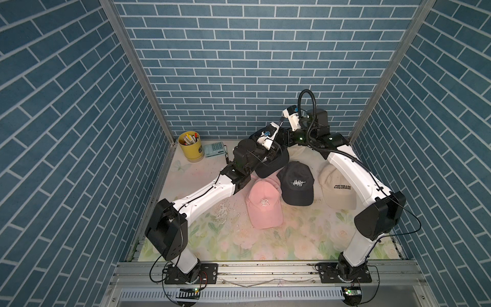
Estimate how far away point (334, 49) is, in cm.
84.6
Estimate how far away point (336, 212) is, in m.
0.923
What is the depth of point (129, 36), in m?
0.801
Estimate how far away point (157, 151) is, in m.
1.104
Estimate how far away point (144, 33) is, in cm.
79.6
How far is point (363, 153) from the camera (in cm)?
115.6
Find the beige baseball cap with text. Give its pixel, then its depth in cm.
(335, 190), 95.4 cm
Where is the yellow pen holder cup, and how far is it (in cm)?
(191, 146), 101.0 cm
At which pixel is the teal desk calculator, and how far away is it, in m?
(211, 150), 1.149 m
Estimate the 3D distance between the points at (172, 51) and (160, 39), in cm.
5.8
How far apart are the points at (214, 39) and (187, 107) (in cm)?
40.5
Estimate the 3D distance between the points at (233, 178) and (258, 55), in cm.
60.5
